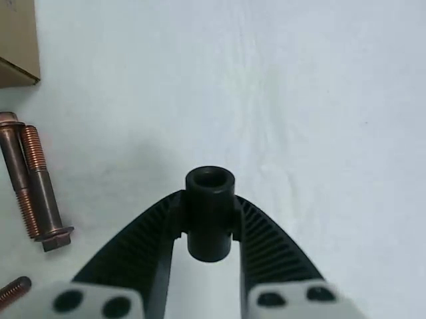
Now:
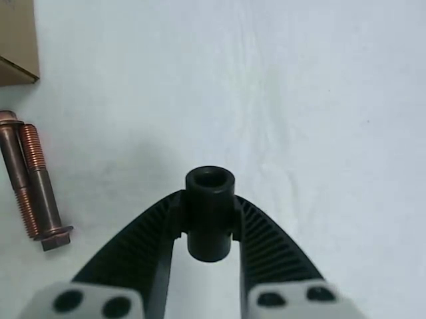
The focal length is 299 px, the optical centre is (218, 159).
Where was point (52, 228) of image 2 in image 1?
[53, 229]
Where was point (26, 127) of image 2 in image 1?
[27, 129]
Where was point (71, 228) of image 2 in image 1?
[72, 228]
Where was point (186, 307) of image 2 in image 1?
[186, 307]
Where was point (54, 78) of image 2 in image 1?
[54, 79]
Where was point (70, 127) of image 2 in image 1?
[70, 129]
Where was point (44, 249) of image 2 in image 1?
[45, 250]
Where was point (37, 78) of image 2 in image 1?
[38, 80]
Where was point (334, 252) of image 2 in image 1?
[334, 252]
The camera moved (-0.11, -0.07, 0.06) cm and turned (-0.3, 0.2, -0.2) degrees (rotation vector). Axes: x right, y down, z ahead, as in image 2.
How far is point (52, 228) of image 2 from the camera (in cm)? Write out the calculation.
Same point in image 1: (53, 229)
Lens distortion: small
With the camera's turn undone = (53, 229) rotated by (0.3, -0.2, 0.2) degrees = (52, 227)
Shift in y = 227 − 228 = -1 px, too small to triangulate
Depth by eye ≈ 17.0 cm
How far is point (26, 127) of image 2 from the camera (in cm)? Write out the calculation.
Same point in image 1: (27, 129)
Lens distortion: small
With the camera's turn undone = (27, 129) rotated by (0.3, -0.2, 0.2) degrees = (26, 127)
Shift in x = 26 − 26 = 0 px, too small to triangulate
Depth by eye ≈ 17.6 cm
